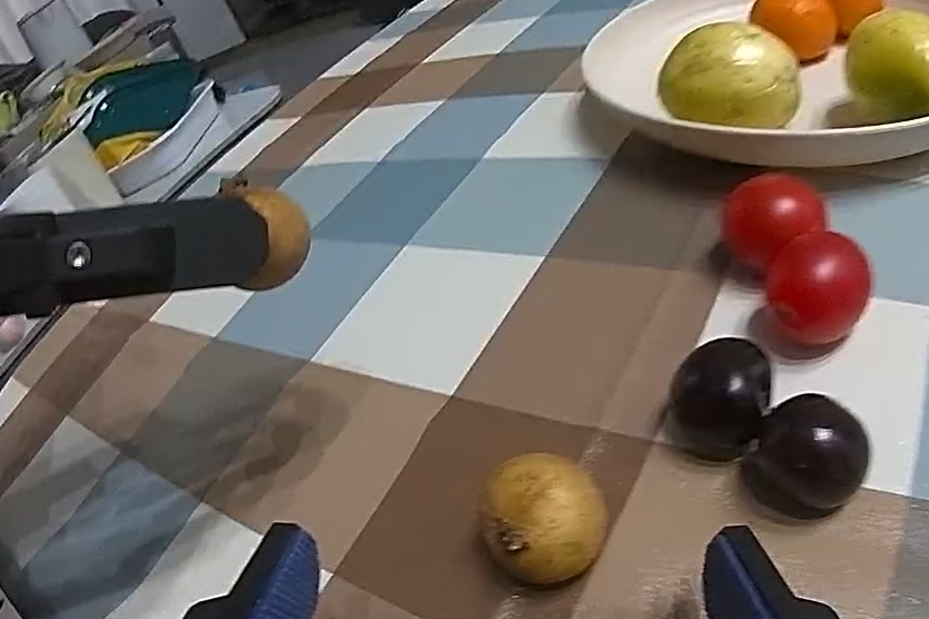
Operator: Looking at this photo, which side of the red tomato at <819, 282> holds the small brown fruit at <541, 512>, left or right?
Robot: left
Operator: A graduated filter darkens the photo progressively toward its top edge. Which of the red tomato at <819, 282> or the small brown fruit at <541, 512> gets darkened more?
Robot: the red tomato
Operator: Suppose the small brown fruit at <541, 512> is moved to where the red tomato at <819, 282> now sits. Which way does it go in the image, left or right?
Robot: right
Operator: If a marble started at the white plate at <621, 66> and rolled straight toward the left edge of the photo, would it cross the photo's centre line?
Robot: yes
